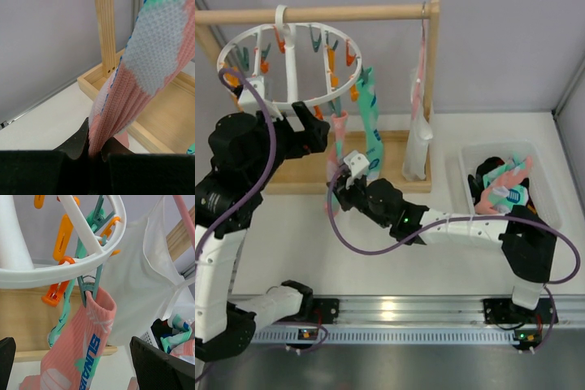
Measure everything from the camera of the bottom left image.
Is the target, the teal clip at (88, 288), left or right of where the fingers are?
right

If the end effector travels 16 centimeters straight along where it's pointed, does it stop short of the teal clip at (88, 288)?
no

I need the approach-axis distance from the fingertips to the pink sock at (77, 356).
about 3.6 centimeters

